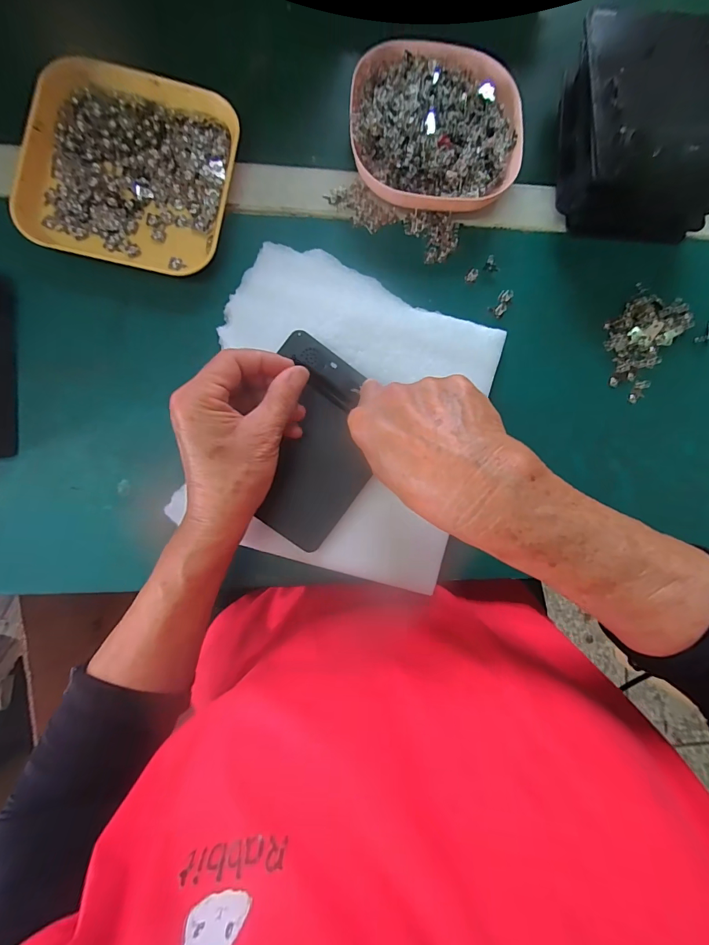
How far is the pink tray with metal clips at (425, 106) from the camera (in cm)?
32.1
